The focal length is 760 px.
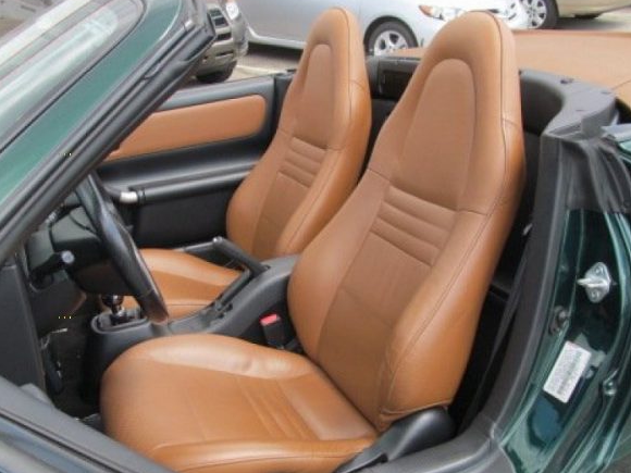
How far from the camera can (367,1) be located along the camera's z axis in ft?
24.5

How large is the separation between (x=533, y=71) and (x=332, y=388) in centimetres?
97

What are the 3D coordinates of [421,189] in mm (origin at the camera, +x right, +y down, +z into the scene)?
(250, -110, 1816)

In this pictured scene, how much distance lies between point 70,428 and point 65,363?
56.4 inches

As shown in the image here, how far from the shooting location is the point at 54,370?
75.1 inches

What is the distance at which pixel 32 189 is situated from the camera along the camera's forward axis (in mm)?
1222

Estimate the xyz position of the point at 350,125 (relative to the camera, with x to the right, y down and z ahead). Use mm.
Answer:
(112, -354, 2448)

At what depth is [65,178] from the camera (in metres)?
1.26

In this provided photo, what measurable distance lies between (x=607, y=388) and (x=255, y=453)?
0.70 metres

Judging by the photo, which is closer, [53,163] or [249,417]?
[53,163]

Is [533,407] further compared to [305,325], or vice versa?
[305,325]

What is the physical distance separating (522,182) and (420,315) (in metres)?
0.36

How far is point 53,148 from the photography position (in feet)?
4.14

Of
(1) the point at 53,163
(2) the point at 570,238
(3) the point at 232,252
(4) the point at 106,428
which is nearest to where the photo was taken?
(1) the point at 53,163

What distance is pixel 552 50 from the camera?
7.58ft

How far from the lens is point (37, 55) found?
5.01 ft

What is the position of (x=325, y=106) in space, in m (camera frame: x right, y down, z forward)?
(0.03, -0.44, 2.57)

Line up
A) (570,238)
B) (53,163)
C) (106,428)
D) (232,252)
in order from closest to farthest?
1. (53,163)
2. (570,238)
3. (106,428)
4. (232,252)

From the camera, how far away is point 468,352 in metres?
1.70

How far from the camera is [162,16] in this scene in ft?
4.74

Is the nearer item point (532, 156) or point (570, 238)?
point (570, 238)

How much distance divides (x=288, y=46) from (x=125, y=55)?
7.33 metres

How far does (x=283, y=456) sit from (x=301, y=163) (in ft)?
4.30
